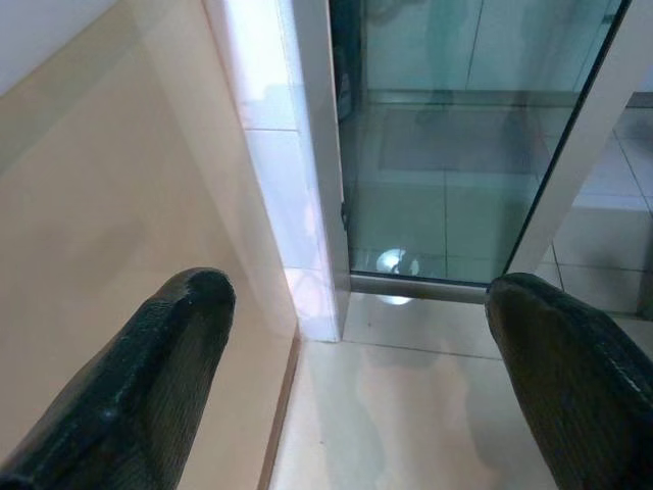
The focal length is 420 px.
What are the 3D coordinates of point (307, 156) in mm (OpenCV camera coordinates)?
(-28, -114, 537)

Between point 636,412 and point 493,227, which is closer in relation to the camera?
point 636,412

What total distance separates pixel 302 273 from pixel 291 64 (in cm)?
41.1

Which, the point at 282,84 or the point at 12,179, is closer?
the point at 12,179

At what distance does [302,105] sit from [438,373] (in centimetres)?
64.4

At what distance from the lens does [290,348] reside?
852mm

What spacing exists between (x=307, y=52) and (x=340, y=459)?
2.370 ft

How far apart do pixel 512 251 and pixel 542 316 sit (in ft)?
2.89

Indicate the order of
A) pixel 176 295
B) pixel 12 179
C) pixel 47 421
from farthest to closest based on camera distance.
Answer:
pixel 12 179 > pixel 176 295 > pixel 47 421

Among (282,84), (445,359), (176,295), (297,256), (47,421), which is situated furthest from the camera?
(445,359)

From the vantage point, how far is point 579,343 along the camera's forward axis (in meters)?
0.07

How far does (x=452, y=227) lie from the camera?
0.89m

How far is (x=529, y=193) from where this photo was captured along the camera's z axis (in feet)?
2.56

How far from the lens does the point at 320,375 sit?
0.90 meters

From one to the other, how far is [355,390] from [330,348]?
108 mm

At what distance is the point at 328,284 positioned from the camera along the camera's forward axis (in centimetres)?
80.1

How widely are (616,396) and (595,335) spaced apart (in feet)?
0.03

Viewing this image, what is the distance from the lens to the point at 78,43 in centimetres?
23.4

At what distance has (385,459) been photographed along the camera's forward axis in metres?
0.80

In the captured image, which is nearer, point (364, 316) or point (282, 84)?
point (282, 84)

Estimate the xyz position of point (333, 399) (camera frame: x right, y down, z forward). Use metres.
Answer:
(0.008, 0.323, 0.865)

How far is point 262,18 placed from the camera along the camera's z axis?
40.6 cm

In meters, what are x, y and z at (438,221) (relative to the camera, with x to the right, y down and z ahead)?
(0.232, -0.051, 0.885)
